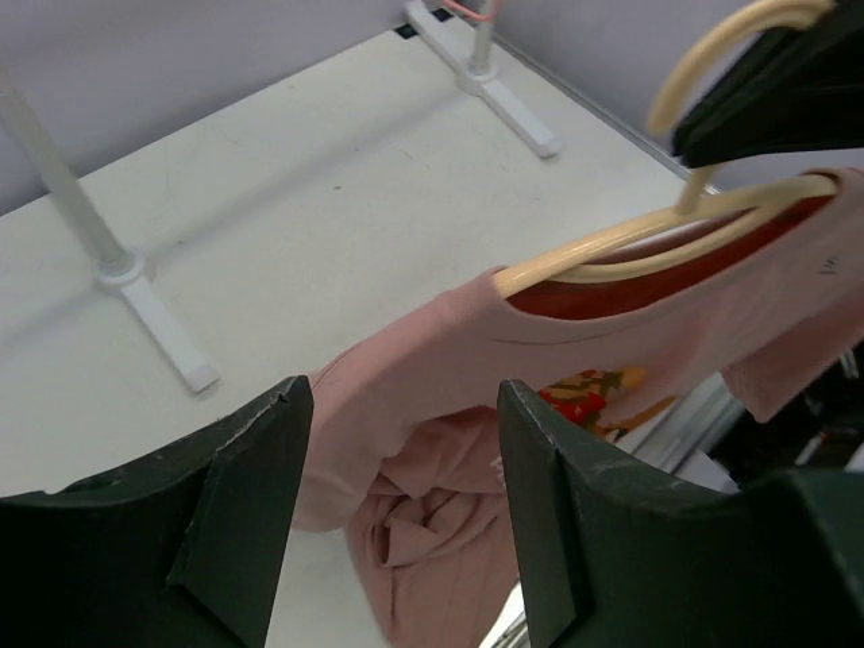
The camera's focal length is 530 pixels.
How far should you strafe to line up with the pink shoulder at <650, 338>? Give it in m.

0.131 to the right

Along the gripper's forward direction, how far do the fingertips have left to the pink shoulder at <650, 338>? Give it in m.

0.101

